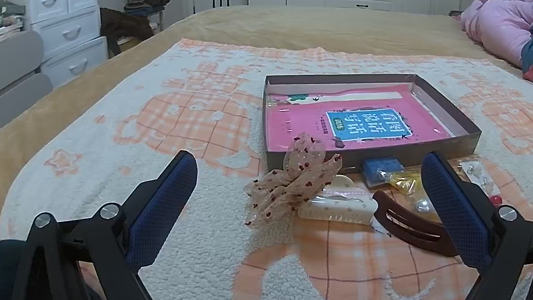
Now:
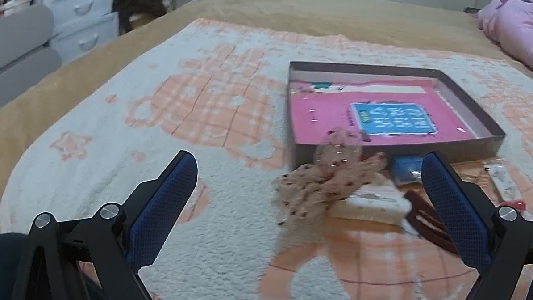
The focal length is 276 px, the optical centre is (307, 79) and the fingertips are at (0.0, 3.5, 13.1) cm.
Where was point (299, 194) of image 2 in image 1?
[267, 197]
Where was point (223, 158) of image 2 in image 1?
[202, 168]
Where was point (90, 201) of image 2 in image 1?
[80, 211]
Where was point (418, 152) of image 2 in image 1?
[389, 154]
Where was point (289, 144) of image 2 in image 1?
[264, 153]
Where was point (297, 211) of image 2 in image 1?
[263, 211]
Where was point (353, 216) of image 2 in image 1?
[322, 217]
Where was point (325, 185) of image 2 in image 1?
[289, 187]
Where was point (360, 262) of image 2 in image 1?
[329, 260]
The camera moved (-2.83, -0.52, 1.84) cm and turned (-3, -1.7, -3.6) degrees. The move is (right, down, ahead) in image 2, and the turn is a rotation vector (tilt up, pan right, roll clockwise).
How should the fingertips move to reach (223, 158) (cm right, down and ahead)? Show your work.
Same point in image 1: (202, 168)
Lens distortion: too large to triangulate
Estimated depth ≈ 29.3 cm
Right of the camera ≈ -9.4 cm
Down from the camera ≈ 8.9 cm
From the fingertips = (right, down, depth) - fingertips = (-9.4, 8.9, 29.3) - (0.0, 3.5, 13.1) = (-9.4, 5.4, 16.2) cm
If I closed now, would that point be between the fingertips? no
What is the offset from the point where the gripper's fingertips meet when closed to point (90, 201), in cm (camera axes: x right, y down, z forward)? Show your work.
Same point in image 1: (80, 211)
Lens distortion: too large to triangulate
Estimated depth ≈ 18.8 cm
Right of the camera ≈ -21.3 cm
Down from the camera ≈ 12.0 cm
From the fingertips = (right, down, depth) - fingertips = (-21.3, 12.0, 18.8) - (0.0, 3.5, 13.1) = (-21.3, 8.5, 5.7) cm
If I closed now, would that point be between the fingertips? no
